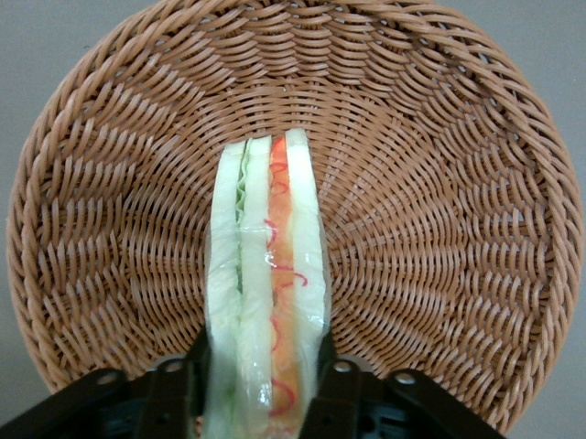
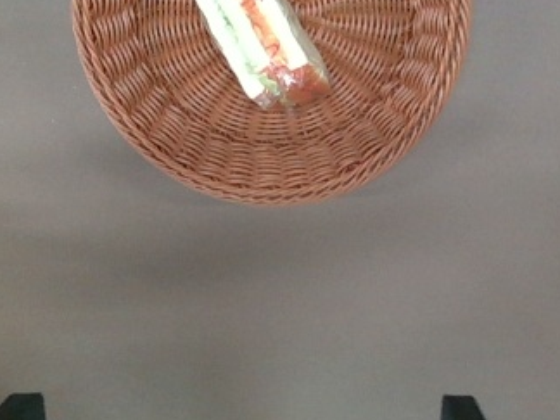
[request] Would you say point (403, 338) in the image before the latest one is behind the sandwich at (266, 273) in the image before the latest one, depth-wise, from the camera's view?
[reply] Yes
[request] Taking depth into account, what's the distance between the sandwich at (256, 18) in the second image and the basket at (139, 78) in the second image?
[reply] Approximately 13.7 cm.
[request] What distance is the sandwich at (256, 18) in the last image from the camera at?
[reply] The depth is 44.3 cm.
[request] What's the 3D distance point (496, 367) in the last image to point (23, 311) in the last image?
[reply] 45.4 cm
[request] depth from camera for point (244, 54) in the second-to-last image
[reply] That's 18.5 cm.
